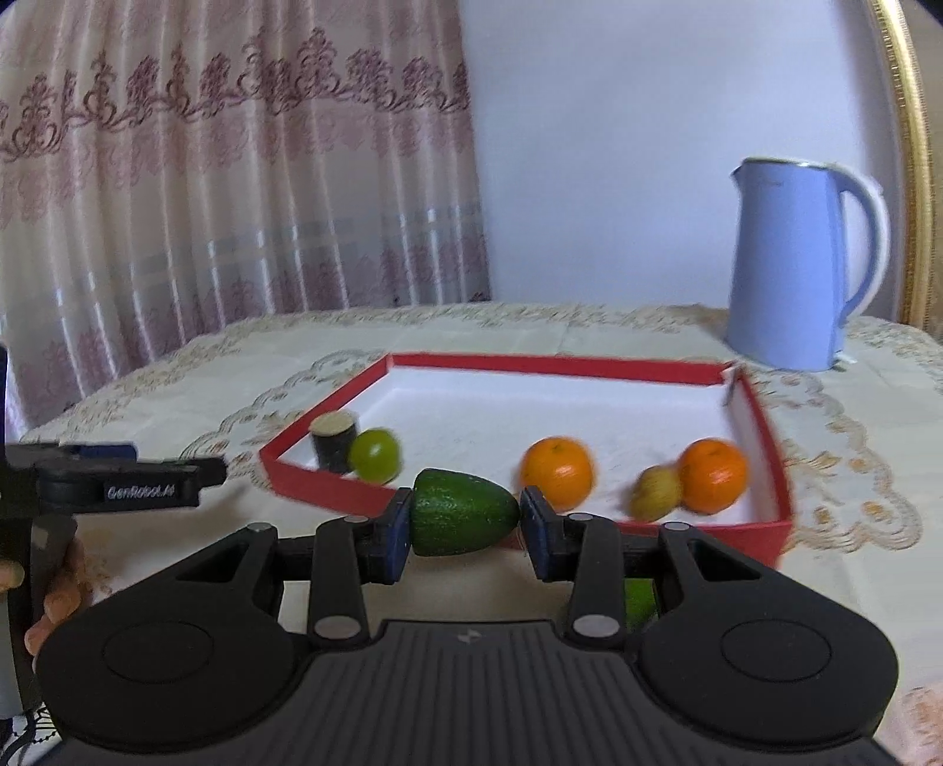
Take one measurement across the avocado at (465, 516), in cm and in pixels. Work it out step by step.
True span ≈ 2.5 cm
Edge pixels: (464, 553), (467, 473)
Span in pixels = √((467 − 464)² + (553 − 473)²) = 80 px
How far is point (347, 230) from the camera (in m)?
1.062
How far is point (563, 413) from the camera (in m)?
0.339
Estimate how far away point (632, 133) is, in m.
0.923
